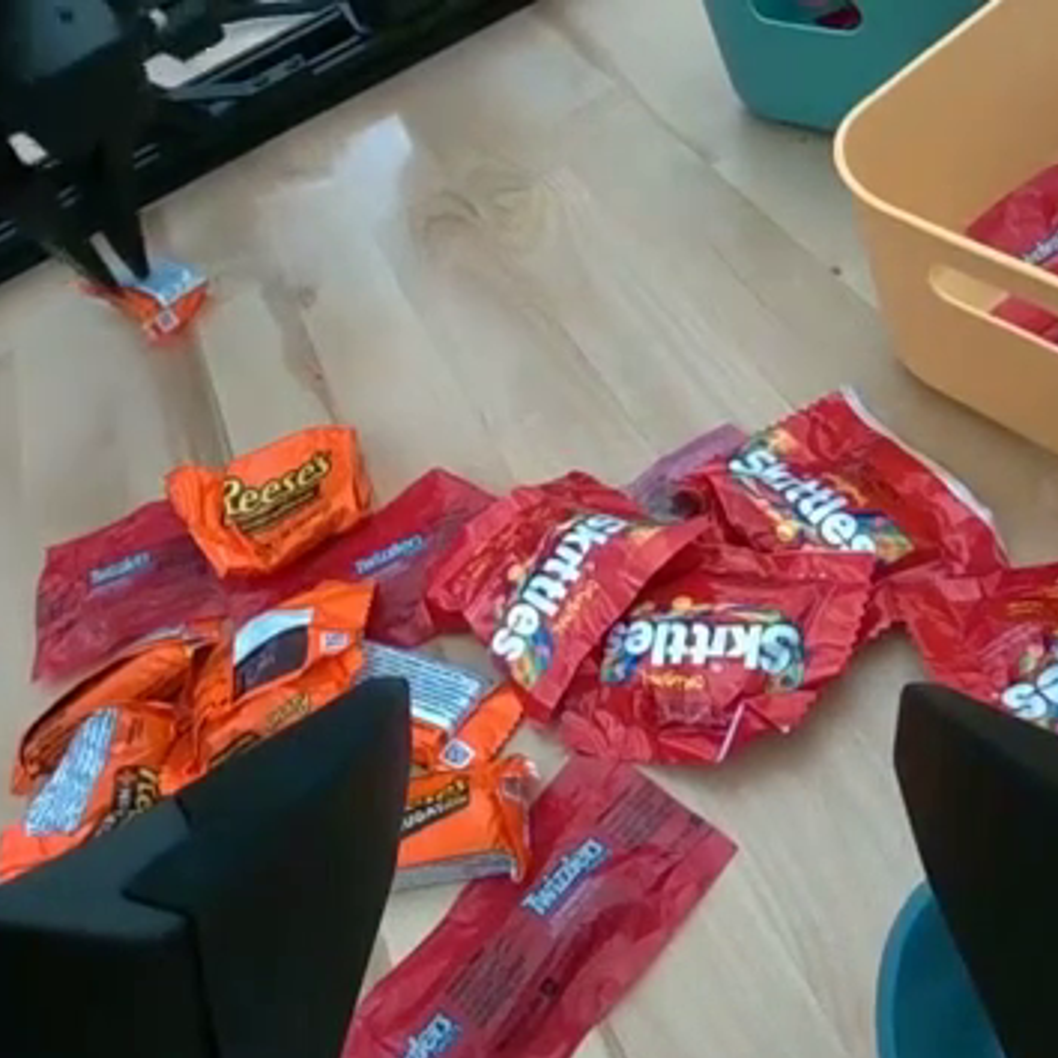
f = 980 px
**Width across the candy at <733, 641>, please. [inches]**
2.6 inches

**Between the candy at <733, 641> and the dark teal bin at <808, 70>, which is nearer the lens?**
The candy

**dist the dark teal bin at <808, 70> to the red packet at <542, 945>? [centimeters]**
33.0 centimeters

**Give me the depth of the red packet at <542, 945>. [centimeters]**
24.5 centimeters

